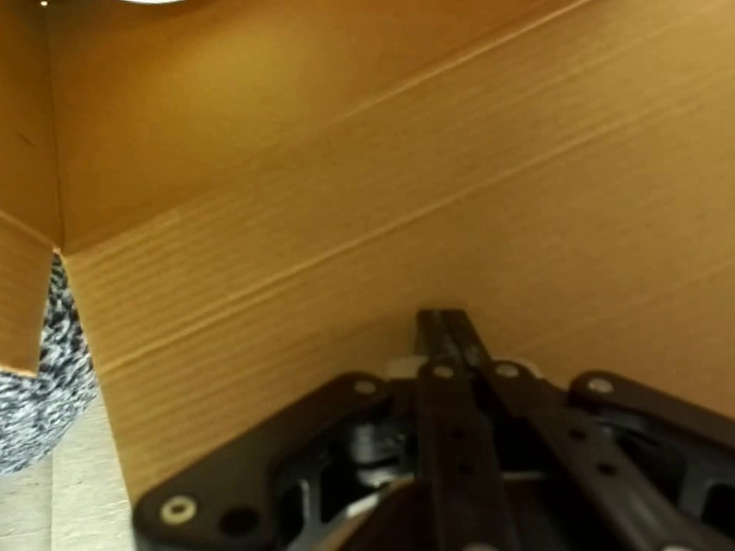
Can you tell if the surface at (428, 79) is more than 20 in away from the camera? no
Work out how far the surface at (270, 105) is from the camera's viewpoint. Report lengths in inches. It's about 8.4 in away.
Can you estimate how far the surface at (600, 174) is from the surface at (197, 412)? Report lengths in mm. My estimate is 149 mm.
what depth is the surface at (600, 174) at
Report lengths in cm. Estimated at 18.0 cm.
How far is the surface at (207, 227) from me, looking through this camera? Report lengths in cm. About 20.2 cm from the camera.
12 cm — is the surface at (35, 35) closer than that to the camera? no
